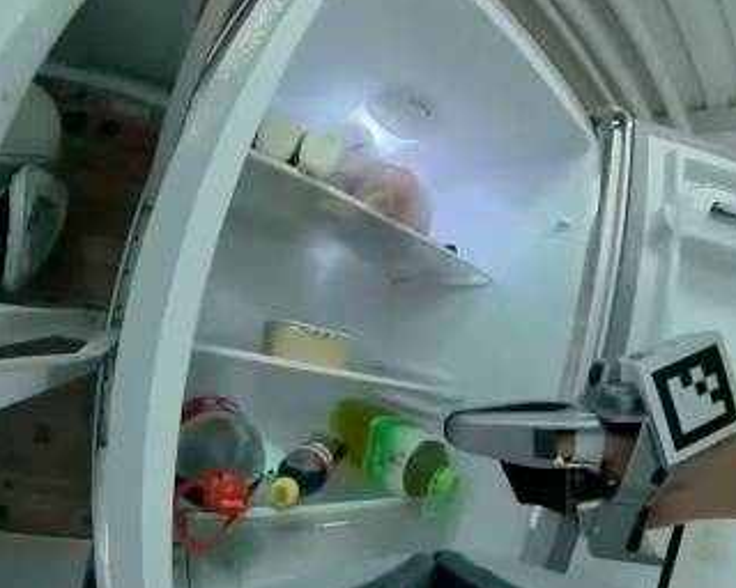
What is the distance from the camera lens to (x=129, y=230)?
58.6 cm

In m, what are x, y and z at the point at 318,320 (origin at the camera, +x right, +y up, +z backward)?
(-0.098, -0.051, -0.700)

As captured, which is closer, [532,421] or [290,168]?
[532,421]

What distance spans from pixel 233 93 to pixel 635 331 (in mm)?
464

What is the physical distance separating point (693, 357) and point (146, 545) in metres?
0.355

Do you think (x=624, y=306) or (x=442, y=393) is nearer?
(x=624, y=306)

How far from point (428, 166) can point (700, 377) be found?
616mm

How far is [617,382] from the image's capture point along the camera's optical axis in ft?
0.656

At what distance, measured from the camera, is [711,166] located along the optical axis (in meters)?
0.355

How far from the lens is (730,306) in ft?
0.994

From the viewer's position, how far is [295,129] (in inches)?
15.17

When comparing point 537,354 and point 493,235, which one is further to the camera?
point 493,235

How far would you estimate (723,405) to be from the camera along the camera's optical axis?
131 mm

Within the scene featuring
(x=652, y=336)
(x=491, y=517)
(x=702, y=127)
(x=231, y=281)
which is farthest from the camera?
(x=702, y=127)

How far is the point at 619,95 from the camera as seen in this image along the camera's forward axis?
1394mm

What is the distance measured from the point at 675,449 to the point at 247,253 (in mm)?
653

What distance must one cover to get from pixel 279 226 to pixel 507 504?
0.576 metres

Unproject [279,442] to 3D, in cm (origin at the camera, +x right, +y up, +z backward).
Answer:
(-17.7, -27.3, -62.1)

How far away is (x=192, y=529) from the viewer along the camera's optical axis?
9.87 inches

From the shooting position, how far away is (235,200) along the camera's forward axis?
520 mm

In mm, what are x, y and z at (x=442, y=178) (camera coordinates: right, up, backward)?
(144, 239, -704)

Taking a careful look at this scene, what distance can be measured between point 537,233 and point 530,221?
28 mm

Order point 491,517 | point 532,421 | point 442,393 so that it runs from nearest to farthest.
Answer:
point 532,421 → point 491,517 → point 442,393
